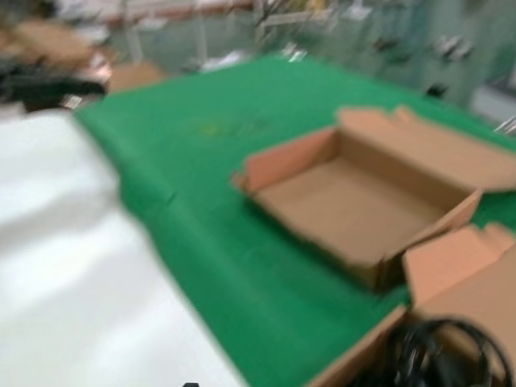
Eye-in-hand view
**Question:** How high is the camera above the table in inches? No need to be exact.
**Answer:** 12

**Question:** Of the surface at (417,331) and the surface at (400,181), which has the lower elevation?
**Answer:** surface at (400,181)

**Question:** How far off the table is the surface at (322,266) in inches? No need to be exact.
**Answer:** 0

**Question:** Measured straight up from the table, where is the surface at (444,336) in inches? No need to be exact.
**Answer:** 2

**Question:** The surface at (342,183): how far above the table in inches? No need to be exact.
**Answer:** 0

